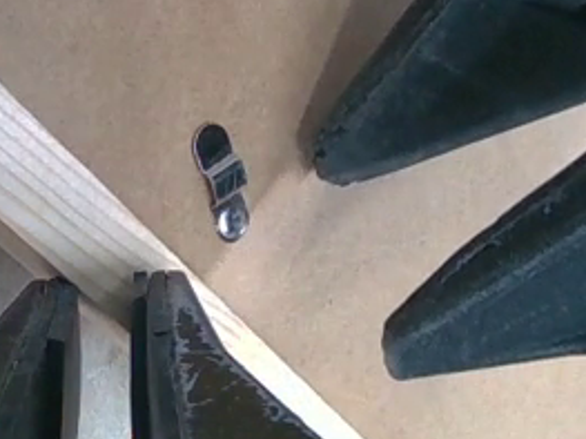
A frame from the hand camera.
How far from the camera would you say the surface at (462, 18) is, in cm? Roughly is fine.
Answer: Roughly 16 centimeters
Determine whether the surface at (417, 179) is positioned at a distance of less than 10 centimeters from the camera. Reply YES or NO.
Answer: NO
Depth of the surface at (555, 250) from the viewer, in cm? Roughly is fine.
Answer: Roughly 13 centimeters
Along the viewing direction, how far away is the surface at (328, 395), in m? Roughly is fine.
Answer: Roughly 0.20 meters
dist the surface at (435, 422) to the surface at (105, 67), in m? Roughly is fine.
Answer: Roughly 0.12 meters
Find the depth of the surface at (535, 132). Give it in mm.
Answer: Roughly 237 millimeters
